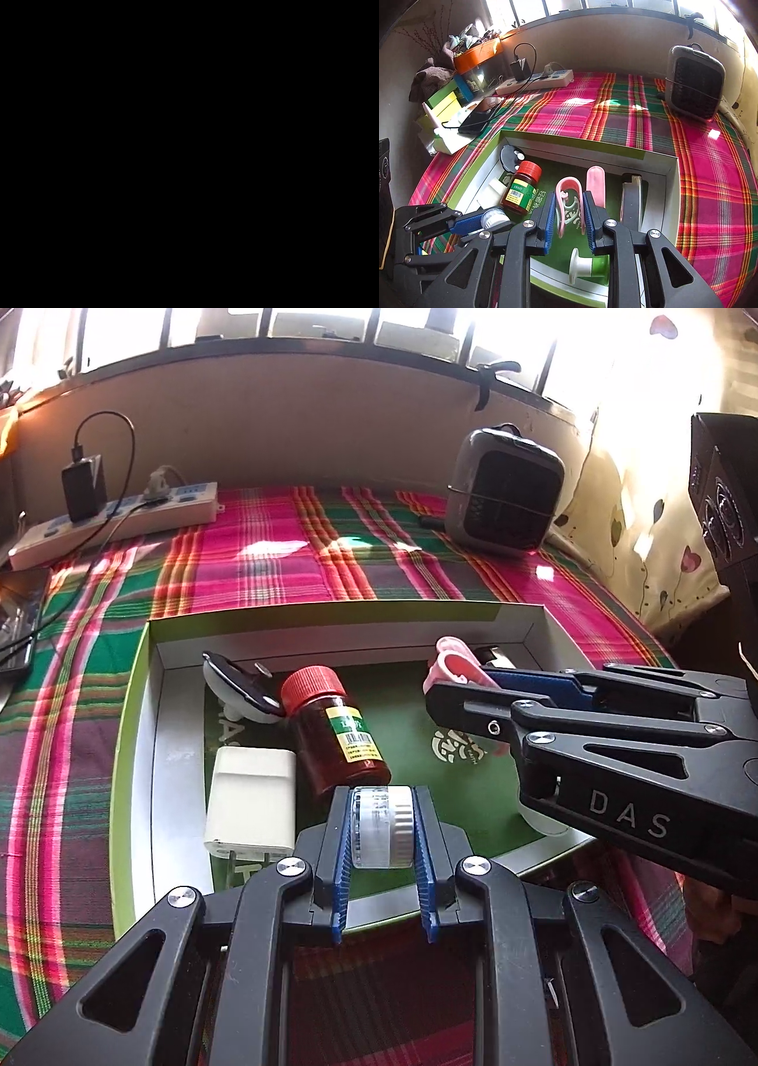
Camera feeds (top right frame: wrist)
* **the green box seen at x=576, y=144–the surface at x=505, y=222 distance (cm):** 11.2
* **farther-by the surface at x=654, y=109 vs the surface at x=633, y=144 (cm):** 4.3
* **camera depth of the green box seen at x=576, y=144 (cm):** 16.7
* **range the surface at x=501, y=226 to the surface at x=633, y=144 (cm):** 18.6
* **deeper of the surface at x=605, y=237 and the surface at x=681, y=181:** surface at x=681, y=181
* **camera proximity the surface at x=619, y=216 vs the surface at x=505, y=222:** surface at x=505, y=222
